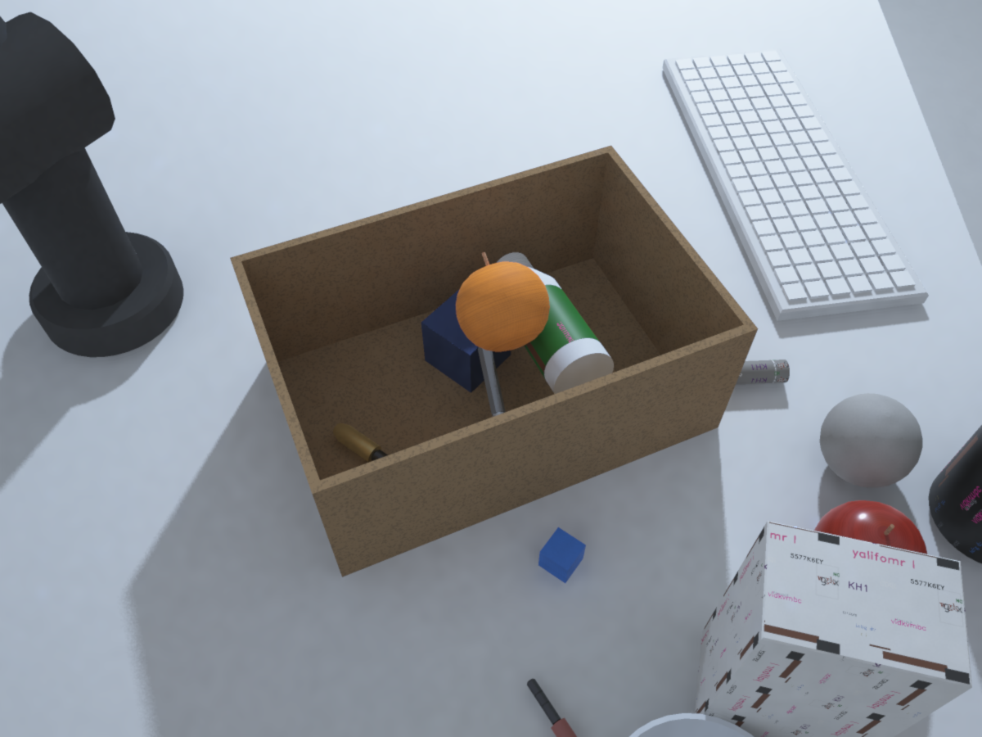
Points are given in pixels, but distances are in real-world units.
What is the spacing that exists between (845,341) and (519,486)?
12.34 inches

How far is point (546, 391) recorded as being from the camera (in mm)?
663

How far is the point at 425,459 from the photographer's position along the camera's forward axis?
19.79 inches

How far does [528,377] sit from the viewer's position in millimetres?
671

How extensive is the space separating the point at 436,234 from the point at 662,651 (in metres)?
0.337

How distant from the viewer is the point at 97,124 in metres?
0.573

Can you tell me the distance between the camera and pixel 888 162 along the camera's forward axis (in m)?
0.828

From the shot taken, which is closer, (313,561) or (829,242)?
(313,561)

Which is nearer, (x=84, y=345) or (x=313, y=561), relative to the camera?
(x=313, y=561)

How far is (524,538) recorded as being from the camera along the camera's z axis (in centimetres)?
59.3

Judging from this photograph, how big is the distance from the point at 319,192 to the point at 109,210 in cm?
21.5

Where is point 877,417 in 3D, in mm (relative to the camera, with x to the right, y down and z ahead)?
(262, 33, 574)

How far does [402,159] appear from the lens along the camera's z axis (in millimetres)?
831

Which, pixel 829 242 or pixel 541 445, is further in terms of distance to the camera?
pixel 829 242

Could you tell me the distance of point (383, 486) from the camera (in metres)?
0.506

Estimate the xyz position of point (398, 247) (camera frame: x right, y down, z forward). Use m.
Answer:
(-0.070, -0.091, 0.638)

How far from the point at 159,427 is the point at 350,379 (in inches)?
5.86
